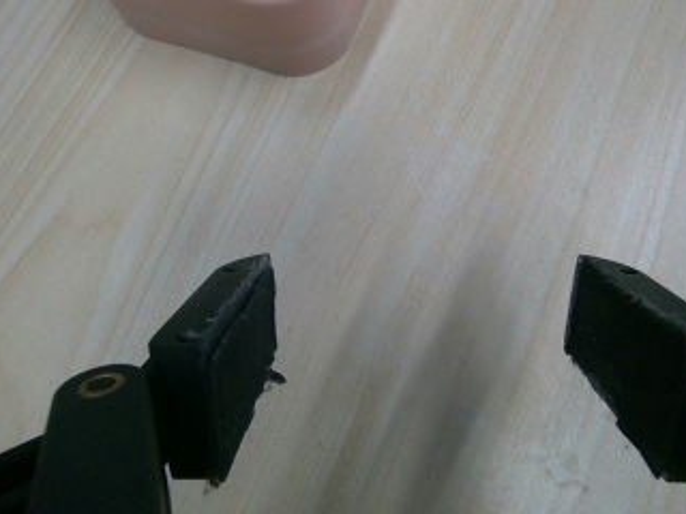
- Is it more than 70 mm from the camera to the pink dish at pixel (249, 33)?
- yes
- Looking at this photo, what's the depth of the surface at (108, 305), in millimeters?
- 149 mm
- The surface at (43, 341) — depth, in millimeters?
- 149 mm
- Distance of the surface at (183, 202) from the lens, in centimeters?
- 15.3 cm
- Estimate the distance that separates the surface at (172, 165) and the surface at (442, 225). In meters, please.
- 0.089 m
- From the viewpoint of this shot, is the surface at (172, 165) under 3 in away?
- no
